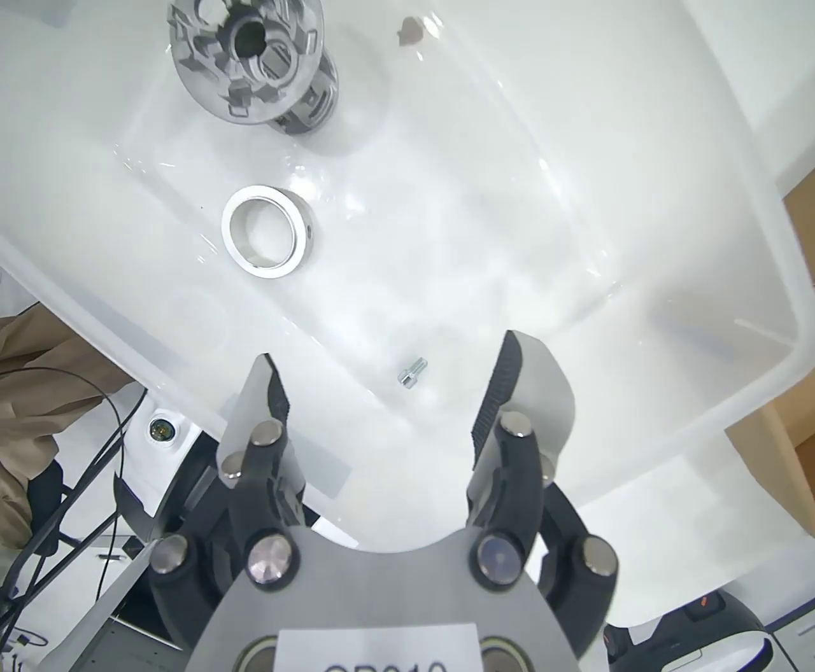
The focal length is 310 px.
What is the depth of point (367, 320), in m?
0.202
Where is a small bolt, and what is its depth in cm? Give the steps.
Location: (412, 370)
Endpoints: (402, 384), (426, 360)
Apparent size = sqrt((426 - 402)^2 + (384 - 360)^2) = 34 px
Real size ≈ 2.4 cm
Distance = focal length * real size / apparent size = 310 * 2.4 / 34 = 21.9 cm
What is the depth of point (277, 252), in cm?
18.9
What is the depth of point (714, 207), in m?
0.156
